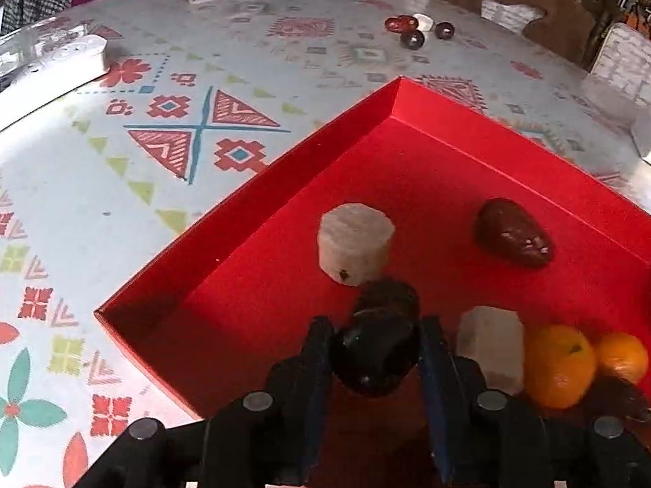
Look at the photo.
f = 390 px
* **the dark round fruit at x=372, y=354 measured width:** 2.3 cm.
* **the red box at x=229, y=300 camera range:** 14.6 cm.
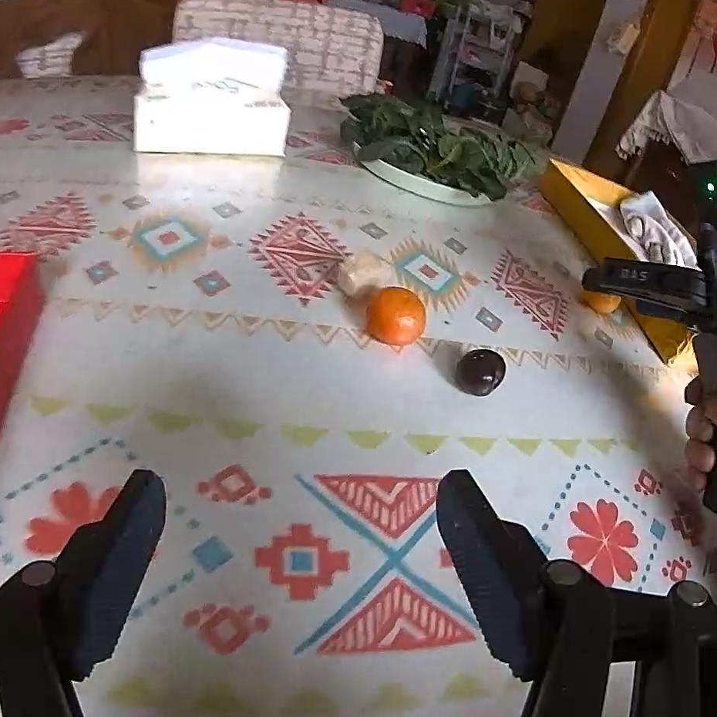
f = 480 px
* **the small orange at x=395, y=310 measured width:** 3.3 cm.
* **the small orange at x=395, y=310 camera range:** 25.4 cm.
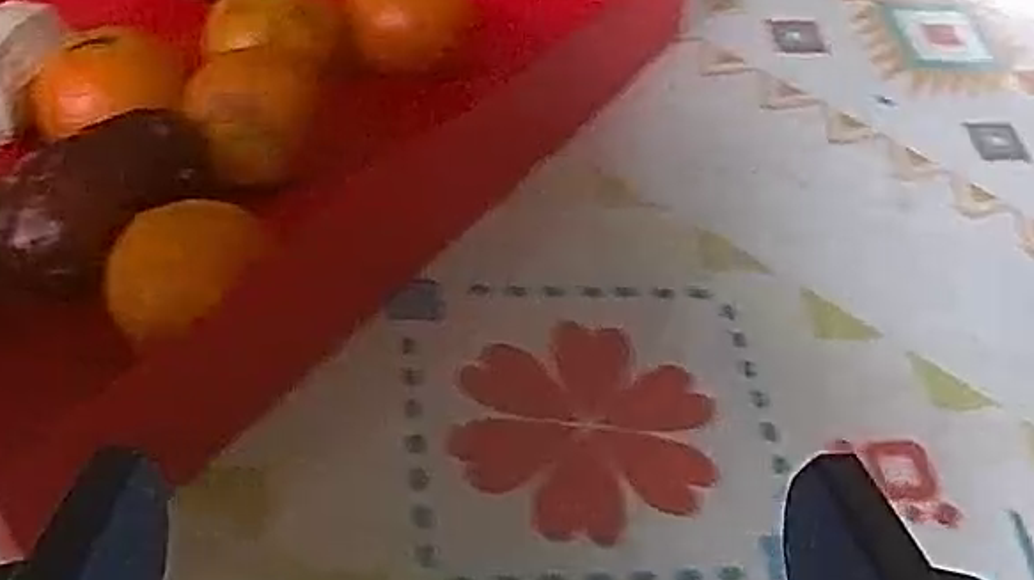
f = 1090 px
* **the round orange citrus fruit at x=167, y=270 measured width:** 3.1 cm.
* **the round orange citrus fruit at x=167, y=270 camera range:** 18.9 cm.
